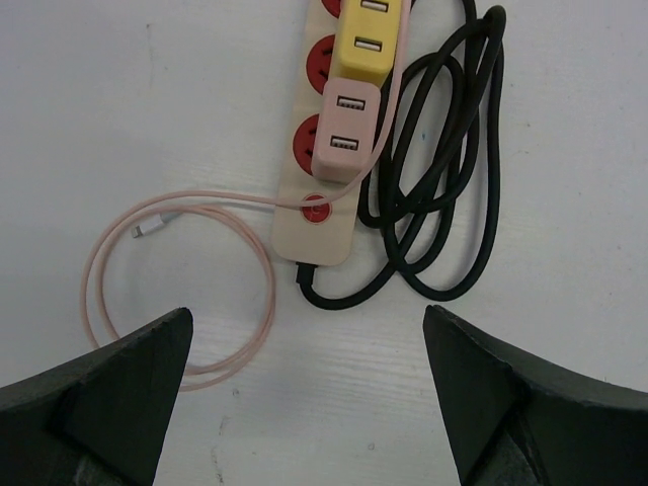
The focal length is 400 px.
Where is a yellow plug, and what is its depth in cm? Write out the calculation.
Pixel: (368, 29)
Opposite edges: (337, 35), (395, 44)
Apparent size = √((395 - 337)² + (44 - 35)²) = 59 px
Physical size ≈ 2.6 cm
Distance = focal length × physical size / apparent size = 400 × 2.6 / 59 = 17.6 cm
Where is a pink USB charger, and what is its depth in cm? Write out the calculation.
Pixel: (347, 122)
Opposite edges: (318, 126), (374, 136)
Apparent size = √((374 - 318)² + (136 - 126)²) = 57 px
Physical size ≈ 2.5 cm
Distance = focal length × physical size / apparent size = 400 × 2.5 / 57 = 17.5 cm
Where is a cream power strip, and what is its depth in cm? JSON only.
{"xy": [309, 235], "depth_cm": 21.8}
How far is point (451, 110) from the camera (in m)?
0.237
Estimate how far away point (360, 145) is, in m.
0.172
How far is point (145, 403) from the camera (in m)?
0.107
